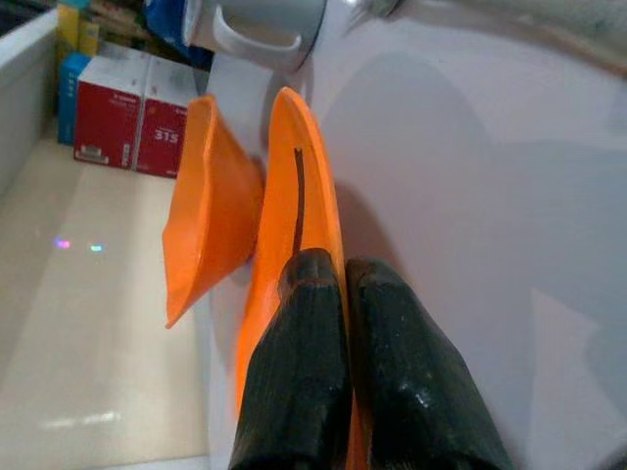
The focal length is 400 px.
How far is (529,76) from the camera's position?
0.354ft

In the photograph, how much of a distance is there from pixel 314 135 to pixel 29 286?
1.644 feet

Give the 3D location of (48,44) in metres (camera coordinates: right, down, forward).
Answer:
(-0.480, -0.344, 0.719)

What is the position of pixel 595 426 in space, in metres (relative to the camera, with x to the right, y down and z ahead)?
(0.059, 0.040, 0.083)

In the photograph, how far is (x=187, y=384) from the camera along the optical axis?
44.4 cm

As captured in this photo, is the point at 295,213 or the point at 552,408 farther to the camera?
the point at 295,213

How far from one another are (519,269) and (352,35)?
16.2 centimetres

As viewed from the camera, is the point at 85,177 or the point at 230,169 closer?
the point at 230,169

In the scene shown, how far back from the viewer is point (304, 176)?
182mm

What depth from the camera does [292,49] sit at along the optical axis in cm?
25.7

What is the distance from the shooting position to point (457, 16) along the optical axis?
0.137 meters

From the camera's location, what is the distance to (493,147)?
4.58 inches

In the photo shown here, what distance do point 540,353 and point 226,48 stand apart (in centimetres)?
22.6

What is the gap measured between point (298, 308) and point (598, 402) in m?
0.068

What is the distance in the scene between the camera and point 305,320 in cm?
6.6

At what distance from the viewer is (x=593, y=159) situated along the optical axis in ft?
0.297

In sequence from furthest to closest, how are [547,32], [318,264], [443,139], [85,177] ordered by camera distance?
[85,177], [443,139], [547,32], [318,264]

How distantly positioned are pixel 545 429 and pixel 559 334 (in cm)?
2.2

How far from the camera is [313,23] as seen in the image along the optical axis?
0.254m

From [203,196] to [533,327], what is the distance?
0.203 meters

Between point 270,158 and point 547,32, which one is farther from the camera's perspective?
point 270,158

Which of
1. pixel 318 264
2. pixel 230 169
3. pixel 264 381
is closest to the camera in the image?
pixel 264 381

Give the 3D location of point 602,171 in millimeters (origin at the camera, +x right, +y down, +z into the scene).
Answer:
(65, -14, 88)
